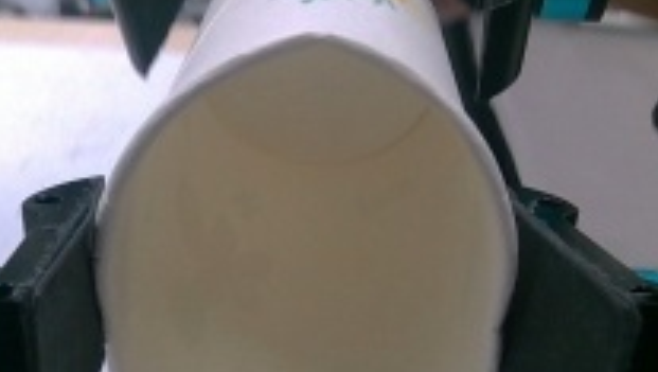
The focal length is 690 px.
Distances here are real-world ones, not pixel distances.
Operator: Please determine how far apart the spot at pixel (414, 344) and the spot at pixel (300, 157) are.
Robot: approx 31mm
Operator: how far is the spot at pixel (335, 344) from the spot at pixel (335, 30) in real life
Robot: roughly 43mm
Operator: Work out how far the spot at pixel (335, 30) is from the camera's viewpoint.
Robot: 84mm, roughly.
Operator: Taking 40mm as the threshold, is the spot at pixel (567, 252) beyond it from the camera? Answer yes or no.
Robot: yes
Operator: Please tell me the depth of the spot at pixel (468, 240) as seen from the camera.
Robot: 94mm or so.
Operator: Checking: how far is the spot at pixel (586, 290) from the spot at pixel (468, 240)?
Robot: Somewhere around 16mm.
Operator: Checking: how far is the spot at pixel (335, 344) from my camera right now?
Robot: I'd say 98mm.
